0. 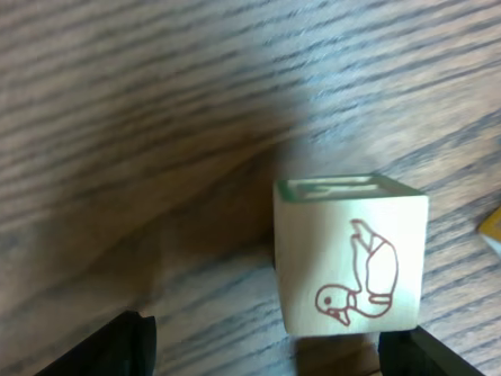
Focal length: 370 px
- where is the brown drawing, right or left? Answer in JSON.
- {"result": "right"}
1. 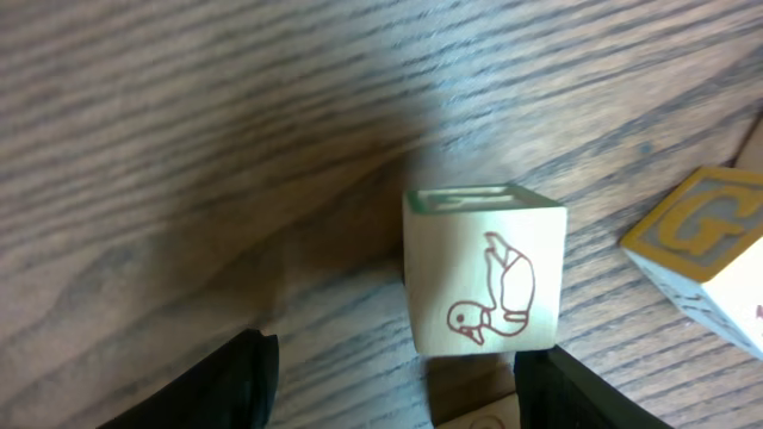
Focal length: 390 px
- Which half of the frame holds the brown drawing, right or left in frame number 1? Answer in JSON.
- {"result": "right"}
